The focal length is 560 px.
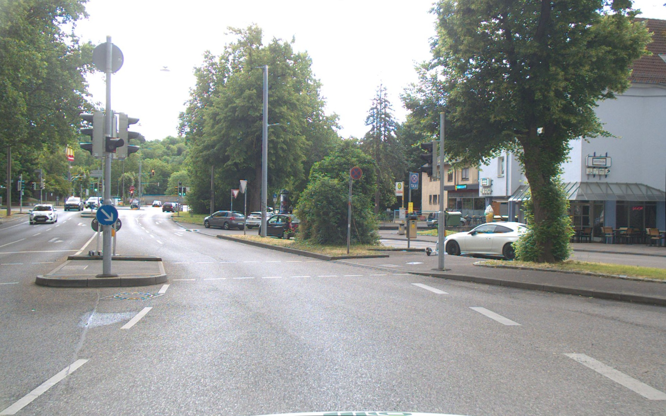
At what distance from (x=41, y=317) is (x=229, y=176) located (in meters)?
46.7

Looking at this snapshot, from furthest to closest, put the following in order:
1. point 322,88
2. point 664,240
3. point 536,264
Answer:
point 322,88 → point 664,240 → point 536,264

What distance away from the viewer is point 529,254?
51.9 ft

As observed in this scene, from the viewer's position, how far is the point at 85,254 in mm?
17854

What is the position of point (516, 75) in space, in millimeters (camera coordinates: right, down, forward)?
(4640, -3210, 14579)

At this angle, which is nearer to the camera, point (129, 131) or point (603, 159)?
point (129, 131)

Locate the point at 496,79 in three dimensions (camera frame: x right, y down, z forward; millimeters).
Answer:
(4575, -3453, 16200)

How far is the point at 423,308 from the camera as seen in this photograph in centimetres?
917

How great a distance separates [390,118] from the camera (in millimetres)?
62614

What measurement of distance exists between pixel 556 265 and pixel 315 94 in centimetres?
5638

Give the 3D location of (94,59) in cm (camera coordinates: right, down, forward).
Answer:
(-485, -274, 1112)

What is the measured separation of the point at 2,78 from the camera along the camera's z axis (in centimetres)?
2650

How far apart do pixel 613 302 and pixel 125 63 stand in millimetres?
10536

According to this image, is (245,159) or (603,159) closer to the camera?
(603,159)

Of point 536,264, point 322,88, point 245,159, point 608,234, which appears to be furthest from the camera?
point 322,88

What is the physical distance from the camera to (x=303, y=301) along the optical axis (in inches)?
379

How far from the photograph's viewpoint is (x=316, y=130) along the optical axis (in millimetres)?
66452

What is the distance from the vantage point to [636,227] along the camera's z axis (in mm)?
34258

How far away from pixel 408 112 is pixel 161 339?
1263 centimetres

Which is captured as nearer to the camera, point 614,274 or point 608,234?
point 614,274

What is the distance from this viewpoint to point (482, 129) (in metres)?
15.5

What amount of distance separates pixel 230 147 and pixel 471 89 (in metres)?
38.6

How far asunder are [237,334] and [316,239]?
16022 millimetres
